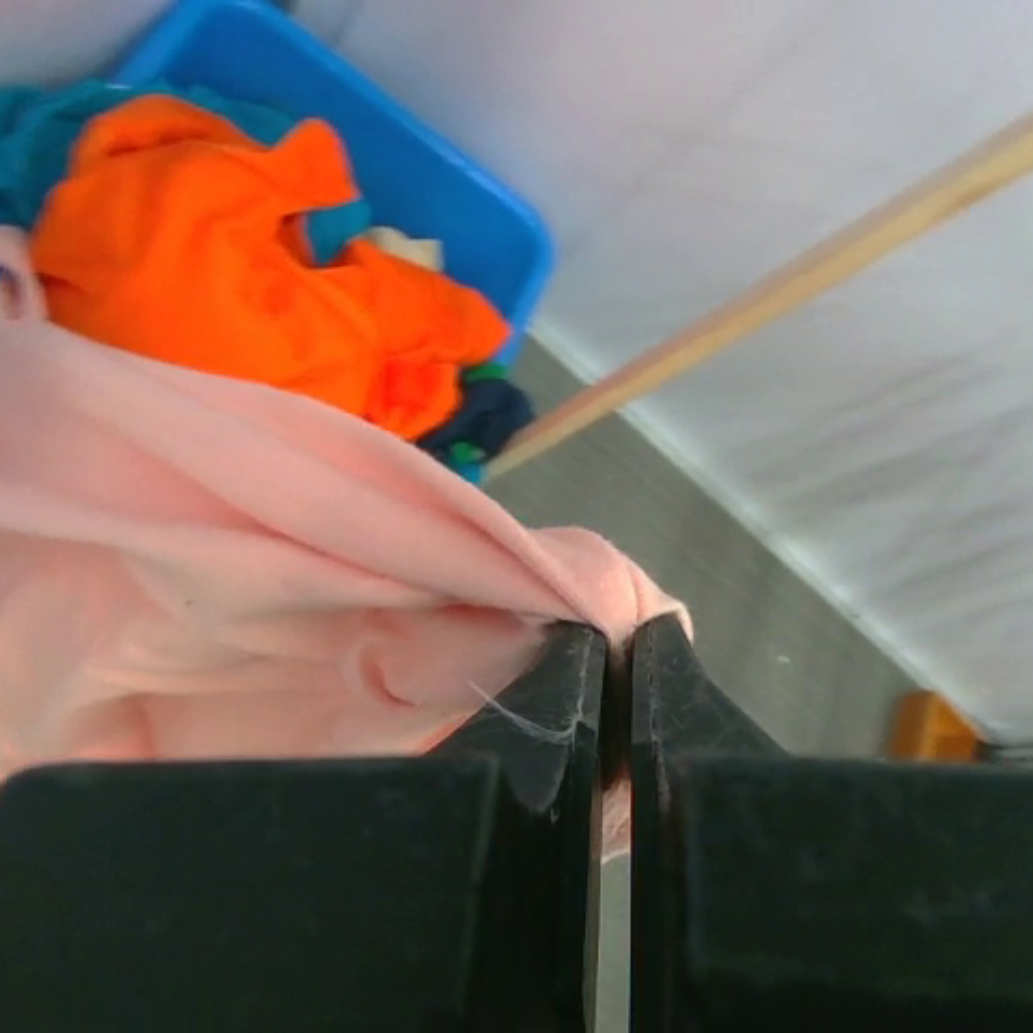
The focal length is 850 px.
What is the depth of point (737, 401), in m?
0.840
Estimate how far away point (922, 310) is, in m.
0.689
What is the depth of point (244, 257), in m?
0.472
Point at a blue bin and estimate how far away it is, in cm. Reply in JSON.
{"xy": [242, 48], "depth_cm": 60.9}
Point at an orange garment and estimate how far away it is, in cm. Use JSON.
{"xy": [168, 246], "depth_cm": 43.2}
